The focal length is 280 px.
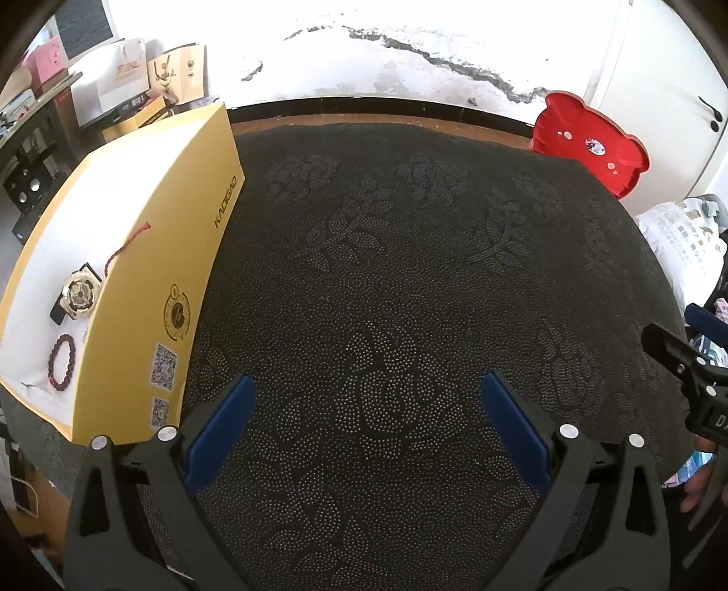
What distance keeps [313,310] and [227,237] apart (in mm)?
126

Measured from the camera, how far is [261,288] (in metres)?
0.225

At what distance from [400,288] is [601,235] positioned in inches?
13.08

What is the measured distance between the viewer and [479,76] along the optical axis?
1.081m

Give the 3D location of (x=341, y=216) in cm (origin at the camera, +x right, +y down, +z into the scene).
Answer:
(-2.4, -7.9, 27.1)

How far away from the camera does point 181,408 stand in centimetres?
16.6

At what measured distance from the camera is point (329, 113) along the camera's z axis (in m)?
1.315

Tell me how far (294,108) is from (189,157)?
1468 millimetres

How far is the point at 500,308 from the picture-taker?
0.225 metres

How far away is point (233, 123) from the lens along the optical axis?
1292 millimetres

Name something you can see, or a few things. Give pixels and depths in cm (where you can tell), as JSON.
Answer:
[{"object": "dark red bead bracelet", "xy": [62, 362]}, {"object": "gold watch", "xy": [81, 293]}, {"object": "dark patterned tablecloth", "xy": [410, 273], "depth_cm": 23.9}, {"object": "open yellow box", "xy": [182, 255], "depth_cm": 17.7}, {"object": "red cord", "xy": [125, 248]}]

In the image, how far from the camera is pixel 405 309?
221mm

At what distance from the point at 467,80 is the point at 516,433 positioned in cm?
167.7

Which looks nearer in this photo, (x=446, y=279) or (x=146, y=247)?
(x=146, y=247)

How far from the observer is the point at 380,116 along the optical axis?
1.304 metres

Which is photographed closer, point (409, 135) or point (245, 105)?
point (409, 135)

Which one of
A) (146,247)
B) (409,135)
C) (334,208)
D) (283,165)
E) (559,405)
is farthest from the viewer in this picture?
(409,135)

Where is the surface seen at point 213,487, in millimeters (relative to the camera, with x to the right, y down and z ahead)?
(-108, 137, 141)
